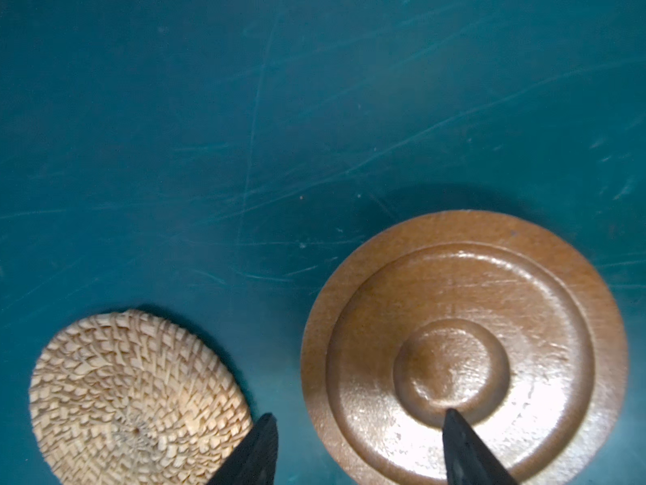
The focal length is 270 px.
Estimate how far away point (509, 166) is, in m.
0.089
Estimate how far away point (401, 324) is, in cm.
9.4
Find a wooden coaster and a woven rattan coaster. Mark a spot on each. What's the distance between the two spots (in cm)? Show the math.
Wooden coaster: pixel (466, 314), depth ≈ 9.1 cm
Woven rattan coaster: pixel (141, 413), depth ≈ 11.7 cm
Difference across the image ≈ 13.7 cm
Depth difference = 11.7 - 9.1 = 2.6 cm
Total distance = √(difference across the image² + depth difference²) = √(13.7² + 2.6²) = 13.9 cm
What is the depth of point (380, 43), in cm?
8.6
